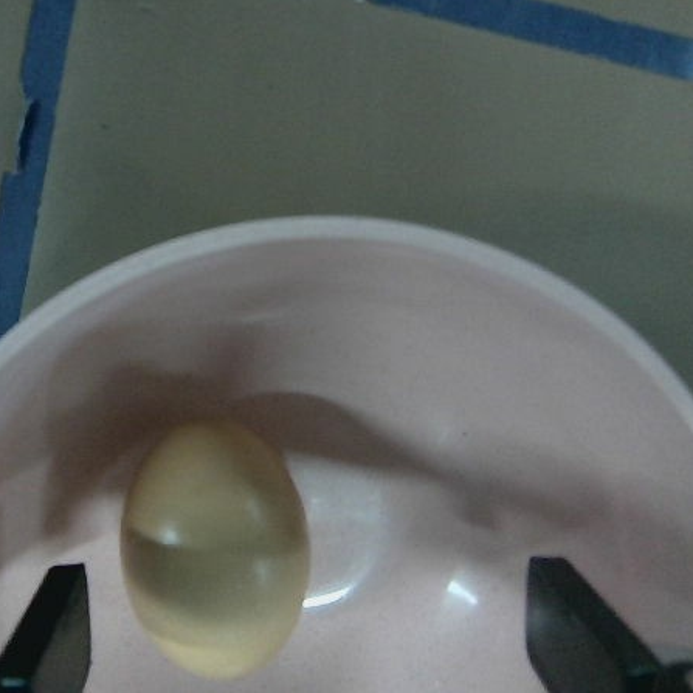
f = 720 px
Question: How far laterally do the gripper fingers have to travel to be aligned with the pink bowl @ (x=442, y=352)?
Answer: Right: 30 mm.

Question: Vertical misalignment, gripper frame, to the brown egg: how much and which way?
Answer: Up: 8 mm.

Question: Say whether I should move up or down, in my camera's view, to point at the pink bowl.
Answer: Up.

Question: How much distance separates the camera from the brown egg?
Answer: 149 mm.

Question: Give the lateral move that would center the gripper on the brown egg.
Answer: Left: 19 mm.

